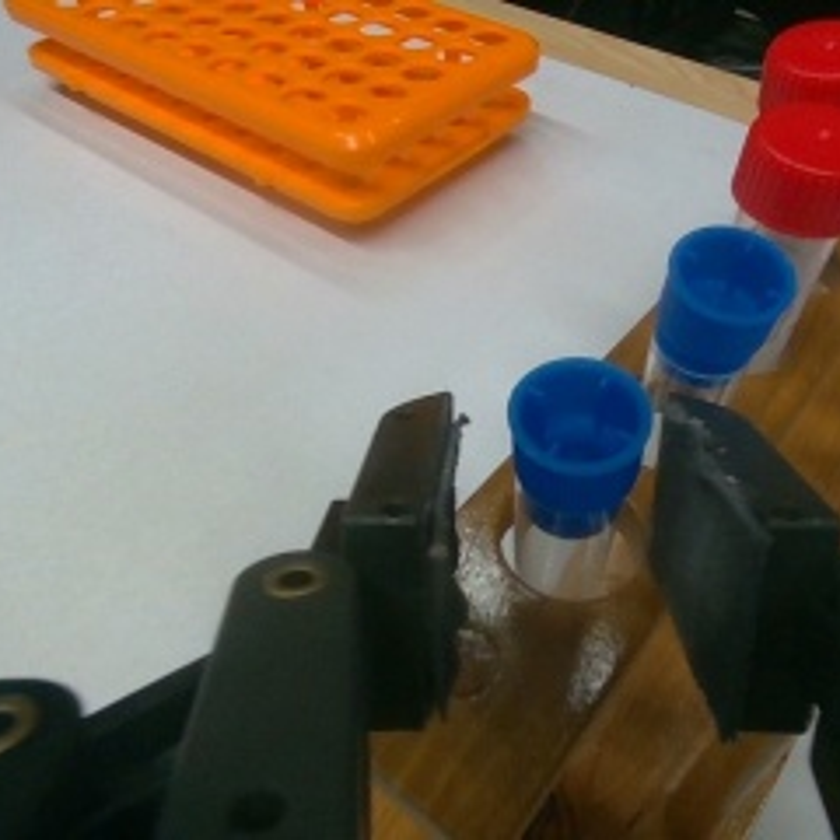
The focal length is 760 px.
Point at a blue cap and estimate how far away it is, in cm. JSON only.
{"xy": [579, 404], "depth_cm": 7.8}
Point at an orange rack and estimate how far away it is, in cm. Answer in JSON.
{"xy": [341, 96], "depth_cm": 29.4}
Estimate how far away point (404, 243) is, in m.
0.312
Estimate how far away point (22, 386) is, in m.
0.255
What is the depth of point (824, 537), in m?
0.070
